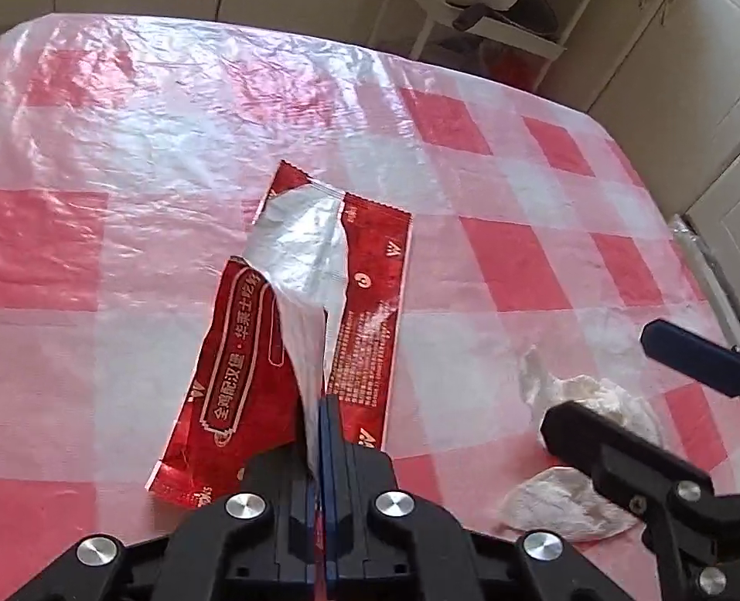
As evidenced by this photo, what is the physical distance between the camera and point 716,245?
68.0cm

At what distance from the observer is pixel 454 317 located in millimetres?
199

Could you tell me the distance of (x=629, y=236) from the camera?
308 mm

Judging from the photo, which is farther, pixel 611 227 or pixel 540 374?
pixel 611 227

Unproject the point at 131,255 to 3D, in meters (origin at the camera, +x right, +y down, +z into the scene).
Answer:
(-0.084, -0.016, 0.154)

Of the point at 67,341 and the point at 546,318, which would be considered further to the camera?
the point at 546,318

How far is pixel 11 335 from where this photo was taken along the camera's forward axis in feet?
0.39

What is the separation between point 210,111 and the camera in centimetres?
21.1

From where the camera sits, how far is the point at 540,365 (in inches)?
7.98

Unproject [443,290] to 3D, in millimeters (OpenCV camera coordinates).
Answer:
(32, -4, 205)

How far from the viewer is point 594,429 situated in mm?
116

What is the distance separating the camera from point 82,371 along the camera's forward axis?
0.411ft

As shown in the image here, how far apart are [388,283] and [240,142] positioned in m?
0.10

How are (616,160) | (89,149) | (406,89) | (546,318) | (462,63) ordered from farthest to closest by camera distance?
(462,63), (616,160), (406,89), (546,318), (89,149)

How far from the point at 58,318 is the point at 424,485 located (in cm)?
13.4

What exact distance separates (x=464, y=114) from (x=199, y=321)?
0.24 m

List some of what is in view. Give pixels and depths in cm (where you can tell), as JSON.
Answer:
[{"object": "red-and-white checked table", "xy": [67, 160], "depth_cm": 16.3}, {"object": "tissue", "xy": [615, 405], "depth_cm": 19.1}, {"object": "torn red snack wrapper", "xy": [307, 291]}]

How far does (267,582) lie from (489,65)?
1.15m
